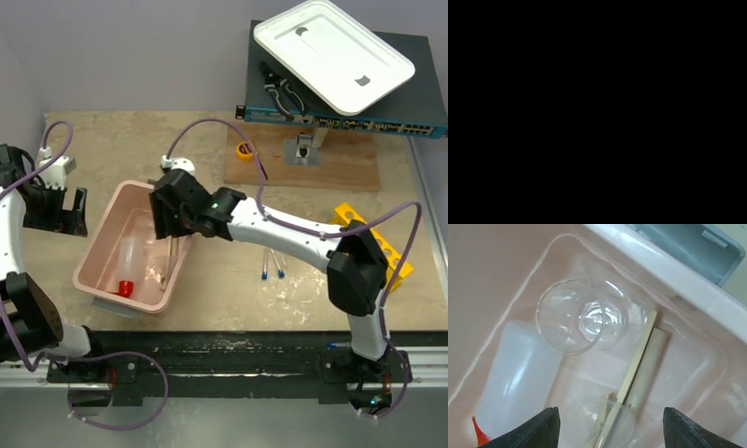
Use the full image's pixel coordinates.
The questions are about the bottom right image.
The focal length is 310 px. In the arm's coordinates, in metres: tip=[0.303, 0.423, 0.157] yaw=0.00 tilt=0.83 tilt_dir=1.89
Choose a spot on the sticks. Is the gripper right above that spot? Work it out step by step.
Sticks: pixel (641, 367)
Where the gripper would land: (659, 384)
Gap right in the picture ≈ -0.017 m
Gap up in the picture ≈ 0.015 m
Picture right, in the arm's axes = (cos(yaw), sin(yaw)) = (cos(0.00), sin(0.00)) = (1.000, 0.000)
Picture up, in the arm's axes = (-sin(yaw), cos(yaw)) = (0.000, 1.000)
Move = gap right × picture right + gap up × picture up = -0.017 × (1.000, 0.000) + 0.015 × (0.000, 1.000) = (-0.017, 0.015) m
Target = tip + move = (0.303, 0.423) + (-0.017, 0.015) = (0.286, 0.438) m
Distance to move = √((-0.017)² + 0.015²) = 0.023 m
Lined up (within 0.02 m)? 0.023 ≥ 0.02, so no
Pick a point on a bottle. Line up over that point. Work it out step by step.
Bottle: pixel (516, 378)
Where the gripper would land: (659, 384)
Gap right in the picture ≈ -0.123 m
Gap up in the picture ≈ 0.007 m
Picture right, in the arm's axes = (cos(yaw), sin(yaw)) = (cos(0.00), sin(0.00)) = (1.000, 0.000)
Picture up, in the arm's axes = (-sin(yaw), cos(yaw)) = (0.000, 1.000)
Move = gap right × picture right + gap up × picture up = -0.123 × (1.000, 0.000) + 0.007 × (0.000, 1.000) = (-0.123, 0.007) m
Target = tip + move = (0.303, 0.423) + (-0.123, 0.007) = (0.180, 0.430) m
Distance to move = √((-0.123)² + 0.007²) = 0.123 m
Lined up already (within 0.02 m)? 0.123 ≥ 0.02, so no
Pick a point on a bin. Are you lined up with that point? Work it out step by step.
Bin: pixel (746, 328)
Where the gripper would land: (659, 384)
Gap right in the picture ≈ 0.061 m
Gap up in the picture ≈ 0.039 m
Picture right, in the arm's axes = (cos(yaw), sin(yaw)) = (cos(0.00), sin(0.00)) = (1.000, 0.000)
Picture up, in the arm's axes = (-sin(yaw), cos(yaw)) = (0.000, 1.000)
Move = gap right × picture right + gap up × picture up = 0.061 × (1.000, 0.000) + 0.039 × (0.000, 1.000) = (0.061, 0.039) m
Target = tip + move = (0.303, 0.423) + (0.061, 0.039) = (0.364, 0.462) m
Distance to move = √(0.061² + 0.039²) = 0.072 m
Lined up (within 0.02 m)? 0.072 ≥ 0.02, so no
